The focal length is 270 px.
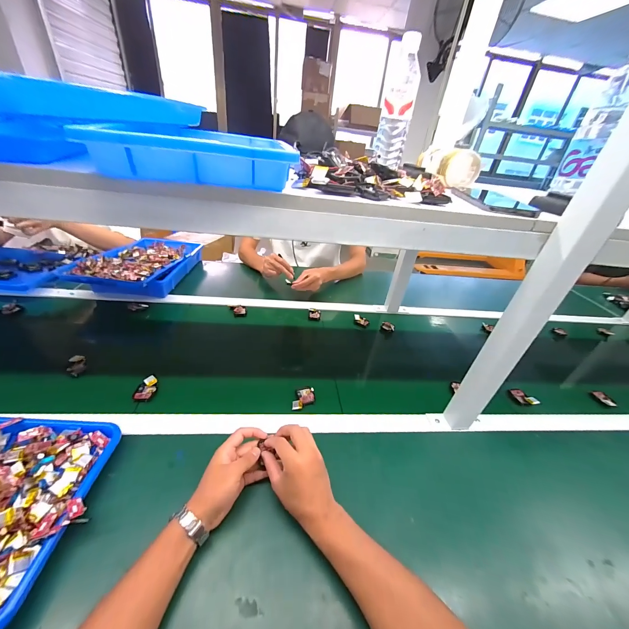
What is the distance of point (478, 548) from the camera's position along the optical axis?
403 mm

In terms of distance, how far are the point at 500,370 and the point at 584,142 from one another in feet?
1.204

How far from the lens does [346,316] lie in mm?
840

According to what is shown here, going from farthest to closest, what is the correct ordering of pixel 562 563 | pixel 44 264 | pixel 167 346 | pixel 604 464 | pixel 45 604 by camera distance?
pixel 44 264
pixel 167 346
pixel 604 464
pixel 562 563
pixel 45 604

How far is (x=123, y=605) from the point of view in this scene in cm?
28.4

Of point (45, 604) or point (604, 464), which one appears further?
point (604, 464)

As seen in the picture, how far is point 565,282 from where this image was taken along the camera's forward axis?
1.223 feet

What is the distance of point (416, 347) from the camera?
0.742 metres

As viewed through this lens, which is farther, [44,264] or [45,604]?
[44,264]

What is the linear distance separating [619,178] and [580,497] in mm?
542

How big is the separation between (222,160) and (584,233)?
434 millimetres

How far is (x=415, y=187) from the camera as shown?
38.2 cm

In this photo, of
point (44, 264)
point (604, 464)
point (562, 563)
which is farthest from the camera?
point (44, 264)

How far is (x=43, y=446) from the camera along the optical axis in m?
0.420

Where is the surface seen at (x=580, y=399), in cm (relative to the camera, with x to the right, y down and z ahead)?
(64.0, 20.4, 65.0)

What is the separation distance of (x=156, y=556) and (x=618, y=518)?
74.5 centimetres

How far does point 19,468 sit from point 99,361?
0.656 m

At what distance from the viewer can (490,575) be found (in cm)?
37.7

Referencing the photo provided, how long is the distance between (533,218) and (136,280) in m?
0.834

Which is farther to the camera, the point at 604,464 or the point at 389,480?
the point at 604,464

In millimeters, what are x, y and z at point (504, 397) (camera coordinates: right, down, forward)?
(455, 198, 648)

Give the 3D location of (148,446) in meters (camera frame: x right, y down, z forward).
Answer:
(-0.283, 0.224, 0.460)

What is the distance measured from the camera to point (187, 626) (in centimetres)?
30.4
